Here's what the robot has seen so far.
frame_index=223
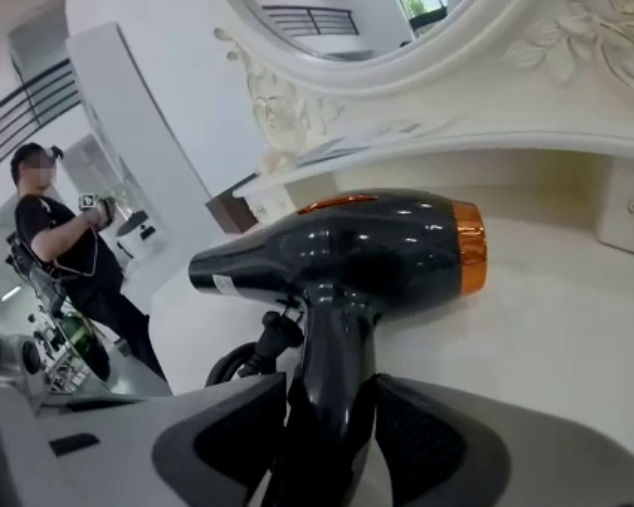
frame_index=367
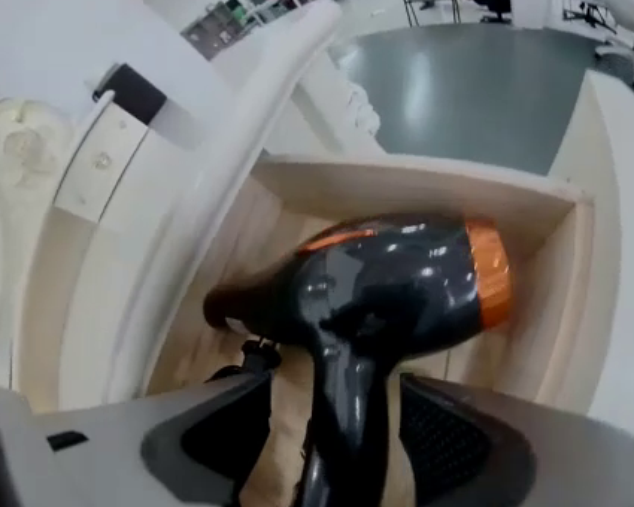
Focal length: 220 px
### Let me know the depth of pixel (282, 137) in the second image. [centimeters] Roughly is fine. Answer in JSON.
{"value_cm": 21}

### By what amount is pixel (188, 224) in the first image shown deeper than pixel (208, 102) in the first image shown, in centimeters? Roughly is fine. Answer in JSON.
{"value_cm": 46}

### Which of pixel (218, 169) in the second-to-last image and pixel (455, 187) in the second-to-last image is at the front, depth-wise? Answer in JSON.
{"value": "pixel (455, 187) in the second-to-last image"}

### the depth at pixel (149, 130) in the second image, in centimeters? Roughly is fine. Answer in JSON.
{"value_cm": 30}

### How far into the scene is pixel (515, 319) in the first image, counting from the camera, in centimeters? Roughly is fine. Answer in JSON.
{"value_cm": 11}

